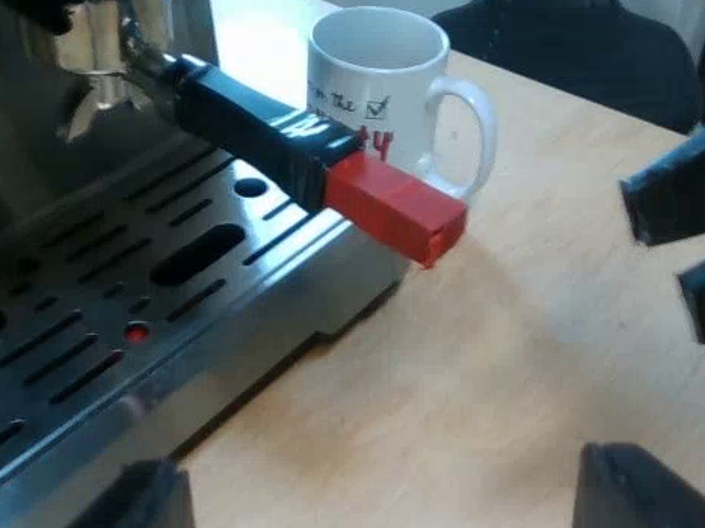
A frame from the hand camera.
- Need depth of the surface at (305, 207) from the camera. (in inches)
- 12.6 in
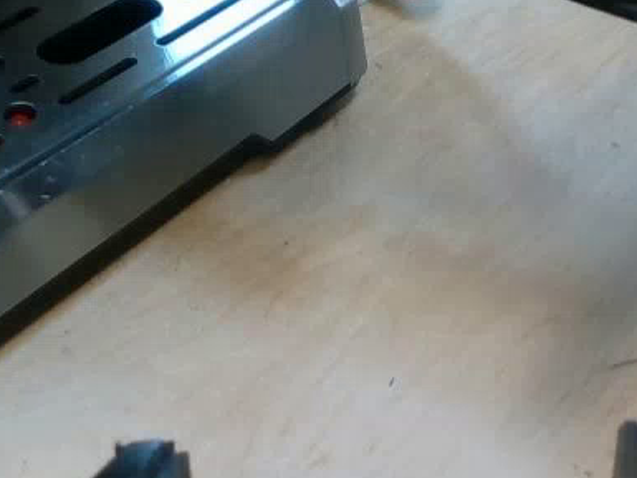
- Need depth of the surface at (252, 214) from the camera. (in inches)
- 15.8 in
